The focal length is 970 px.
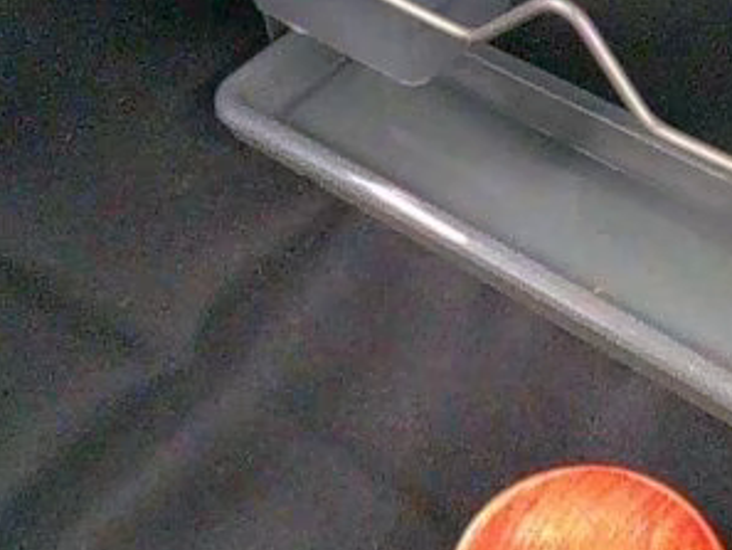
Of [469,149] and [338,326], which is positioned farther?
[469,149]

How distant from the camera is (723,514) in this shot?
21.4 cm

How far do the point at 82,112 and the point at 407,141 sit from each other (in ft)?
0.348

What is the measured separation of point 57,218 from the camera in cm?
29.5

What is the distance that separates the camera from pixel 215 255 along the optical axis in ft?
0.917

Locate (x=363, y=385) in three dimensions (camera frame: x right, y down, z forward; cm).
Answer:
(0.0, 2.8, 24.8)

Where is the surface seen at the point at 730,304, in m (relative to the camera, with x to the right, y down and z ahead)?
(0.093, 0.007, 0.240)

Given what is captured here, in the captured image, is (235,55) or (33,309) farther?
(235,55)

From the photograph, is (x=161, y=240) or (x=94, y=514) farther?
(x=161, y=240)

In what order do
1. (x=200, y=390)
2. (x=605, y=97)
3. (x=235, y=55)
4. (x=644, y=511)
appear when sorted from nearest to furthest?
(x=644, y=511)
(x=200, y=390)
(x=605, y=97)
(x=235, y=55)

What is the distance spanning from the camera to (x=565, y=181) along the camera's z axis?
10.69 inches

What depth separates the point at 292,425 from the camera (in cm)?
24.4

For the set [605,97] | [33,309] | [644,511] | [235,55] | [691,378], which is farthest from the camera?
[235,55]

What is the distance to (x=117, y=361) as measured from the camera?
0.860ft

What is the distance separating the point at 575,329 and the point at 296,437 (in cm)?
7.5

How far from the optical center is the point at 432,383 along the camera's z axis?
0.806 feet

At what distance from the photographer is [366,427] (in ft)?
0.789

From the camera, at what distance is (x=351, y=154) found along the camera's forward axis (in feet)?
0.934

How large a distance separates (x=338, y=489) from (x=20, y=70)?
0.187m

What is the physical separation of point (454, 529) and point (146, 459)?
78 millimetres

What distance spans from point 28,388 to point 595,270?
0.150 metres

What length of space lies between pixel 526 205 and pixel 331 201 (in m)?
0.057

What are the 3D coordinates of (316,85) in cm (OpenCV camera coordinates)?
(-1.4, -5.7, 30.2)
